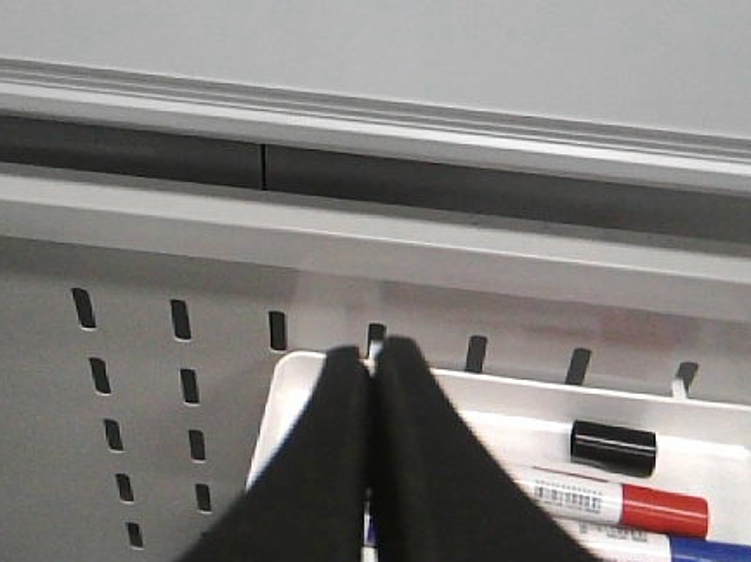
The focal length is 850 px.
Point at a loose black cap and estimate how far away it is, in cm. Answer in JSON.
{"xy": [613, 444], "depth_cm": 34.2}
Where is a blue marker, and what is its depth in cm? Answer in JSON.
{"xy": [682, 557], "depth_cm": 30.7}
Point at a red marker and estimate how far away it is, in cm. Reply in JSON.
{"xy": [623, 498], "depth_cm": 32.3}
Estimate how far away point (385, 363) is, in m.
0.10
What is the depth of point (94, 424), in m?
0.40
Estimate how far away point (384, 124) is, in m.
0.28
